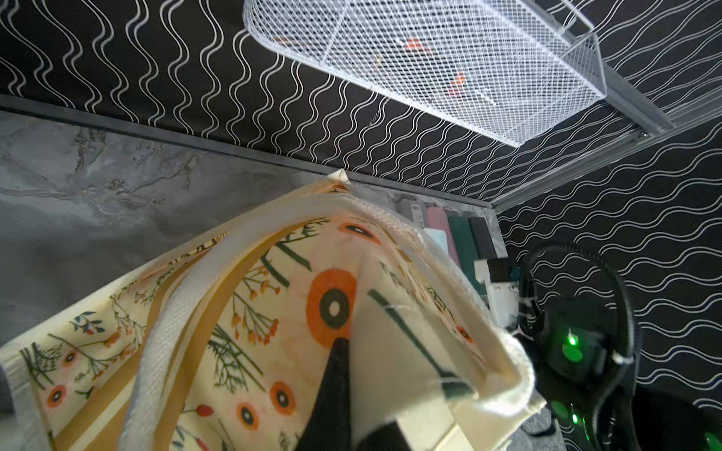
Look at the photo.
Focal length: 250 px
The camera's distance to the point at (136, 136) is greater than its distance to the point at (511, 99) by 12.3 cm.
The scene depth at the point at (517, 238) is 82.4 cm.
The estimated depth of the point at (300, 23) from the camera is 20.1 cm.
The scene depth at the point at (547, 163) is 69.7 cm.
